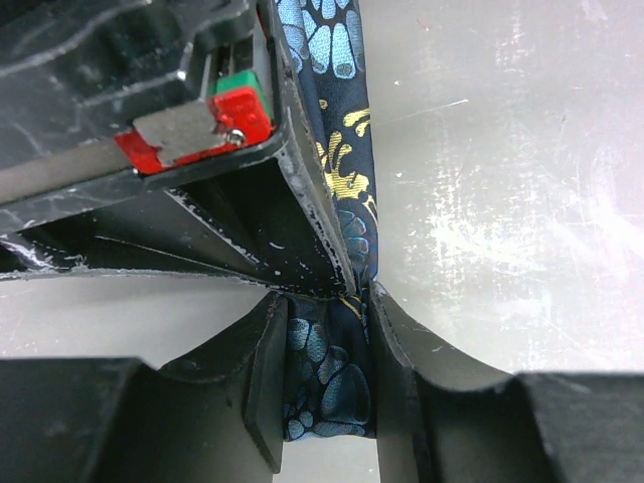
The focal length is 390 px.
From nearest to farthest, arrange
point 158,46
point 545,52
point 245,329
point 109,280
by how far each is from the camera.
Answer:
point 158,46 → point 245,329 → point 545,52 → point 109,280

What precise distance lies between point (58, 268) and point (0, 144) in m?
0.045

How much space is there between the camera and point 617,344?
0.485ft

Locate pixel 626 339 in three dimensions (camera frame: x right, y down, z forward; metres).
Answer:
(0.113, 0.037, 0.147)

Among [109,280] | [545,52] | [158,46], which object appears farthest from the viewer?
[109,280]

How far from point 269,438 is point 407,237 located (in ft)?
0.287

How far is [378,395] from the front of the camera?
4.13 inches

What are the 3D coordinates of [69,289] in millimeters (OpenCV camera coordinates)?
(-107, 20, 161)

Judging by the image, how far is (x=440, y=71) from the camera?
138 mm

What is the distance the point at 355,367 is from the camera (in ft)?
0.416

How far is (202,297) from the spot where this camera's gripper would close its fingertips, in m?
0.051

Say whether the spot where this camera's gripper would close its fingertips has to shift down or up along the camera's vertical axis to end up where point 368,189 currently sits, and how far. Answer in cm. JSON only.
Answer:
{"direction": "up", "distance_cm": 3.7}

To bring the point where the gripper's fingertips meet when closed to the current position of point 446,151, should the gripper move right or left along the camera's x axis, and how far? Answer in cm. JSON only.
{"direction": "right", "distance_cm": 4.2}

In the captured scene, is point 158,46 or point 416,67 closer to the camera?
point 158,46

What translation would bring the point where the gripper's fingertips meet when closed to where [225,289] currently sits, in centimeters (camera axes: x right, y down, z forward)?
(-4.1, 0.0, 0.7)

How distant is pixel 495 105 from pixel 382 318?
0.089 meters

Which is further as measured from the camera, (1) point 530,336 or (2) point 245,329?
(1) point 530,336

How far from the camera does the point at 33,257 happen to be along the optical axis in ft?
0.266

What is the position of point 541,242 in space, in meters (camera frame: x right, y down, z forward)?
(0.079, 0.000, 0.144)

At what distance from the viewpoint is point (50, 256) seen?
8.3 cm

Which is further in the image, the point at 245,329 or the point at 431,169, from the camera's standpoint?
the point at 431,169

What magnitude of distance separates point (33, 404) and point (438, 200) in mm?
133

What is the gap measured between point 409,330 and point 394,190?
64 millimetres

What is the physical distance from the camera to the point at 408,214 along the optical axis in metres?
0.146

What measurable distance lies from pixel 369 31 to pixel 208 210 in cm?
9.2

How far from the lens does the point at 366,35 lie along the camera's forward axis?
0.453 ft

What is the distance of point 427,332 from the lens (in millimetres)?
96
